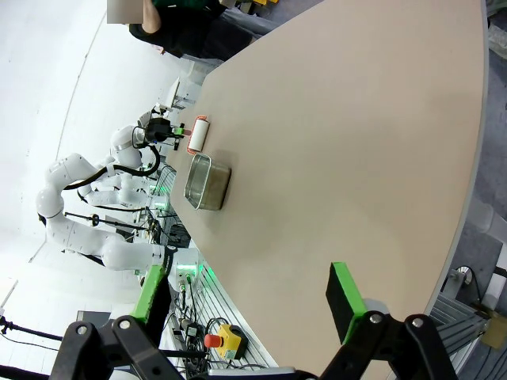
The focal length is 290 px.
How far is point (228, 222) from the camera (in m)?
0.60
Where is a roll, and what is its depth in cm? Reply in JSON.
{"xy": [198, 138], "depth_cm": 93.3}
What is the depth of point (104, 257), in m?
0.96
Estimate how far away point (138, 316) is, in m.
0.10
